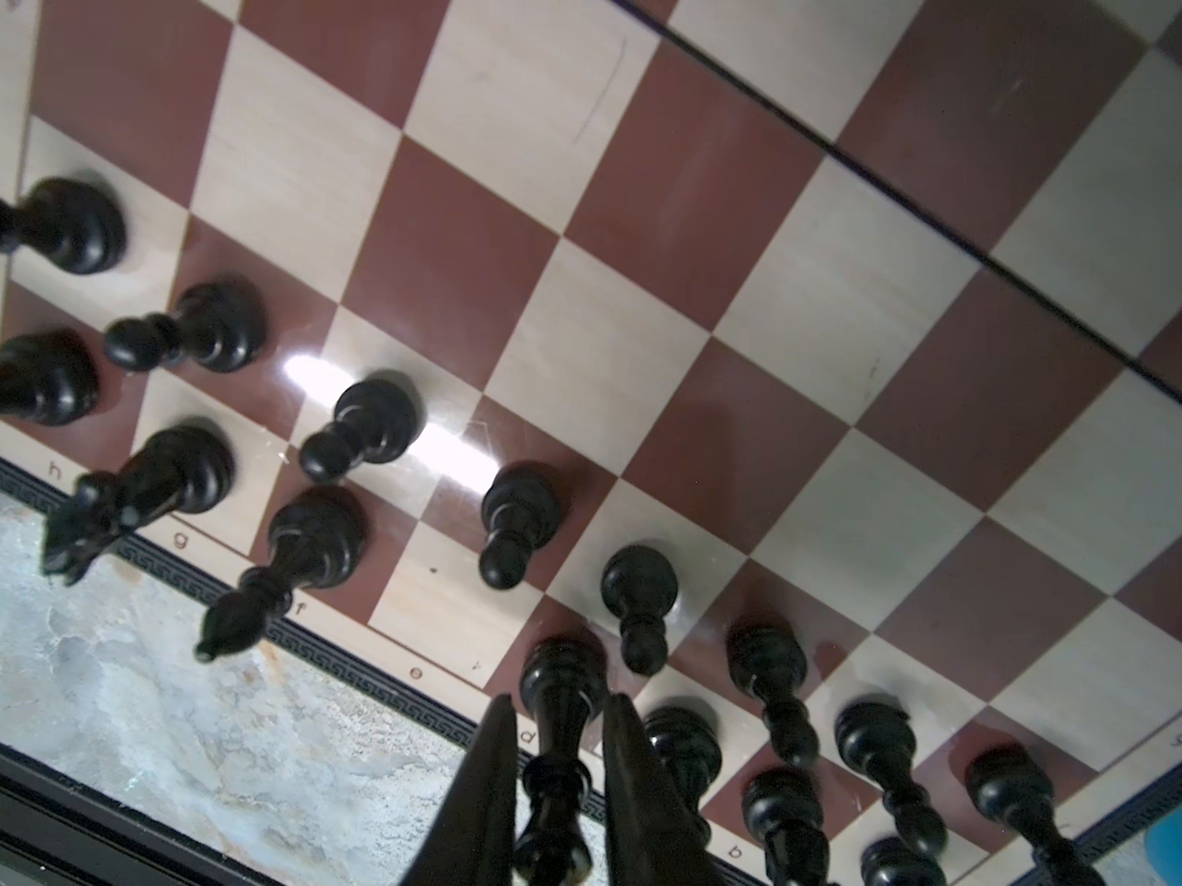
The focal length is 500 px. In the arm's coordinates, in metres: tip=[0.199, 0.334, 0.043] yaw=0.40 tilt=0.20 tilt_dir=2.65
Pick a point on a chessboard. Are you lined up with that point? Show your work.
Chessboard: at (821, 367)
Spot straight below the gripper: (560, 662)
Offset right in the image ≈ 0.046 m
Offset up in the image ≈ 0.060 m
Image right, in the arm's axes = (cos(yaw), sin(yaw)) = (cos(0.40), sin(0.40)) = (0.921, 0.389)
Image up, in the arm's axes = (-sin(yaw), cos(yaw)) = (-0.389, 0.921)
Move = offset right · image right + offset up · image up = 0.046 · (0.921, 0.389) + 0.060 · (-0.389, 0.921) = (0.019, 0.073) m
Target = tip + move = (0.199, 0.334) + (0.019, 0.073) = (0.218, 0.407) m
Distance to move = √(0.019² + 0.073²) = 0.075 m
Lined up (within 0.02 m)? 0.075 ≥ 0.02, so no
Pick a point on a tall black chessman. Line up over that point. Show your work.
Tall black chessman: at (67, 219)
Spot straight below the gripper: (560, 662)
Offset right in the image ≈ -0.086 m
Offset up in the image ≈ 0.084 m
Image right, in the arm's axes = (cos(yaw), sin(yaw)) = (cos(0.40), sin(0.40)) = (0.921, 0.389)
Image up, in the arm's axes = (-sin(yaw), cos(yaw)) = (-0.389, 0.921)
Move = offset right · image right + offset up · image up = -0.086 · (0.921, 0.389) + 0.084 · (-0.389, 0.921) = (-0.112, 0.044) m
Target = tip + move = (0.199, 0.334) + (-0.112, 0.044) = (0.087, 0.378) m
Distance to move = √((-0.112)² + 0.044²) = 0.120 m
Lined up already (within 0.02 m)? 0.120 ≥ 0.02, so no
